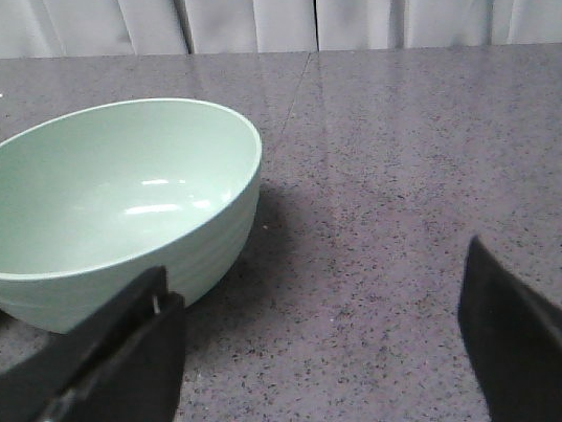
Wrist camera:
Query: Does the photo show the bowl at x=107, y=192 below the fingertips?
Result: No
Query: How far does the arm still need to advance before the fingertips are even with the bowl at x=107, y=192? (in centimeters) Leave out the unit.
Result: 27.9
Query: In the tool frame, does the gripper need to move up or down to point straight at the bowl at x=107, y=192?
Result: down
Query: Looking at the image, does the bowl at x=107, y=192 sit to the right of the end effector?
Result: No
